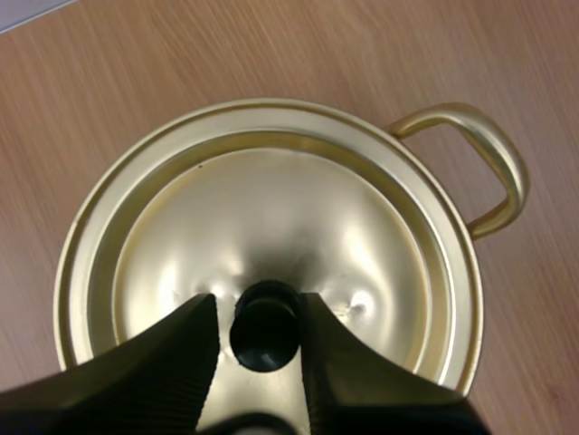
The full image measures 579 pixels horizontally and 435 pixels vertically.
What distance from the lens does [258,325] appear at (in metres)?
0.11

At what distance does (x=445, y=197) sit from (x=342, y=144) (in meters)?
0.04

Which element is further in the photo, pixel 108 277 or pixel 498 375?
pixel 498 375

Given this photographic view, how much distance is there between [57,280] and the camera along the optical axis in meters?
0.15

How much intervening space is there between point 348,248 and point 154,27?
175 millimetres

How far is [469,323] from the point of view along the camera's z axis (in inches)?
5.50

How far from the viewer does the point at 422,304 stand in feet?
0.47

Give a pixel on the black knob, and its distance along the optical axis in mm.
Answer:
[264,324], 110 mm

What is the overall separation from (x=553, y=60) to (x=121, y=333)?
0.27m

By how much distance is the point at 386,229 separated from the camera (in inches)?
5.66

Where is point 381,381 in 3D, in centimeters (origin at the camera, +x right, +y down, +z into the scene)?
(1.5, 2.8, 6.0)

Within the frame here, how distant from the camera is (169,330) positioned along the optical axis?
0.09 meters

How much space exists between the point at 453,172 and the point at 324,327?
15.4cm

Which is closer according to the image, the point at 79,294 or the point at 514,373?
the point at 79,294

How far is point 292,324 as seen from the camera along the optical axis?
0.11m

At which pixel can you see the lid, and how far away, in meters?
(271, 217), 0.144 meters

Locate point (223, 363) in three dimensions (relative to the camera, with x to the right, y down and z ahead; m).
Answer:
(-0.030, 0.060, 0.144)

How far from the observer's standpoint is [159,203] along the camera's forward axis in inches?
5.82
